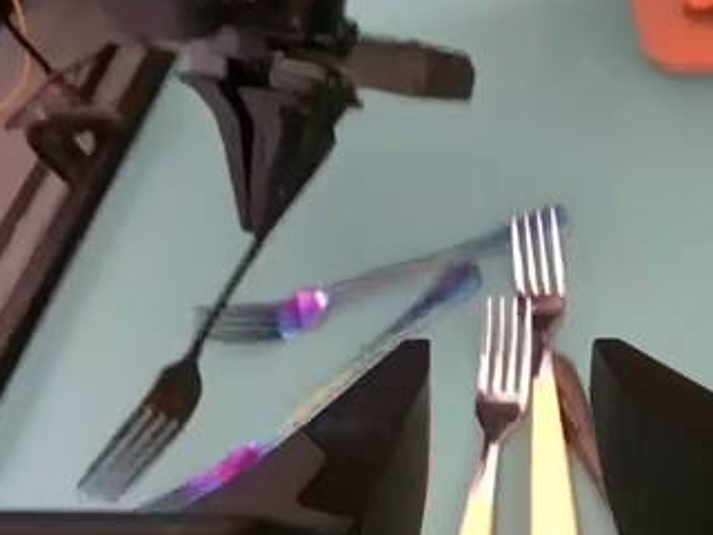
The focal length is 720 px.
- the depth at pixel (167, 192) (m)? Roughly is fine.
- about 0.49 metres
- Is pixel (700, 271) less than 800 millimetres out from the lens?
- yes
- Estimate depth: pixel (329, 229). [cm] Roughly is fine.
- about 43 centimetres
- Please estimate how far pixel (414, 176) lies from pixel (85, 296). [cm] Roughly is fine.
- about 21 centimetres
